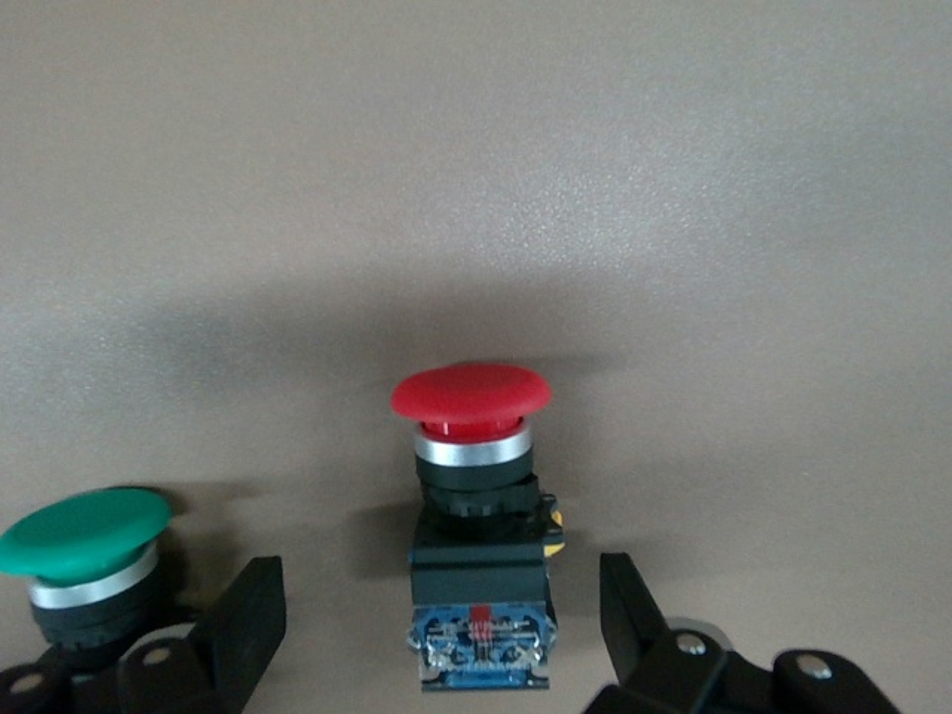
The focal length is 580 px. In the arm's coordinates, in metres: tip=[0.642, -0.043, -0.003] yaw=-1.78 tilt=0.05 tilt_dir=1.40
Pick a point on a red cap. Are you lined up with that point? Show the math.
Red cap: pixel (473, 400)
Where the gripper would land: (441, 568)
Error right in the image ≈ 0.011 m
Error up in the image ≈ 0.053 m
Image right, in the arm's axes = (cos(yaw), sin(yaw)) = (cos(-1.78), sin(-1.78)) = (-0.208, -0.978)
Image up, in the arm's axes = (-sin(yaw), cos(yaw)) = (0.978, -0.208)
Move = error right · image right + error up · image up = 0.011 · (-0.208, -0.978) + 0.053 · (0.978, -0.208) = (0.050, -0.022) m
Target = tip + move = (0.642, -0.043) + (0.050, -0.022) = (0.692, -0.065) m
Distance to move = √(0.050² + (-0.022)²) = 0.055 m
Lined up (within 0.02 m)? 0.055 ≥ 0.02, so no
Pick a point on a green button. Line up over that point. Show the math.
Green button: pixel (81, 539)
Where the gripper would land: (441, 568)
Error right in the image ≈ -0.090 m
Error up in the image ≈ 0.017 m
Image right, in the arm's axes = (cos(yaw), sin(yaw)) = (cos(-1.78), sin(-1.78)) = (-0.208, -0.978)
Image up, in the arm's axes = (-sin(yaw), cos(yaw)) = (0.978, -0.208)
Move = error right · image right + error up · image up = -0.090 · (-0.208, -0.978) + 0.017 · (0.978, -0.208) = (0.035, 0.084) m
Target = tip + move = (0.642, -0.043) + (0.035, 0.084) = (0.677, 0.041) m
Distance to move = √(0.035² + 0.084²) = 0.091 m
Lined up before moving (within 0.02 m)? 0.091 ≥ 0.02, so no
